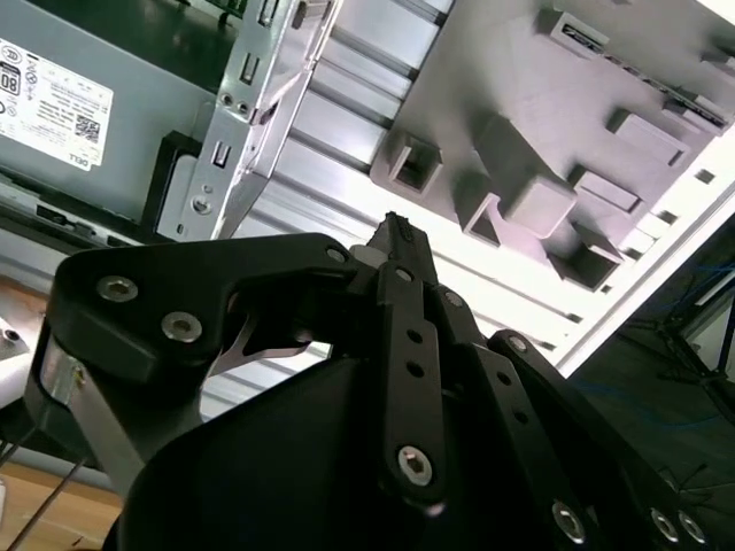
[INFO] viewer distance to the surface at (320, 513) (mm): 61
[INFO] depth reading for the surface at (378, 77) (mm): 329
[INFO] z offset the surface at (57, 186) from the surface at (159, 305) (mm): 138
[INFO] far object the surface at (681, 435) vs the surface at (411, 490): surface at (681, 435)
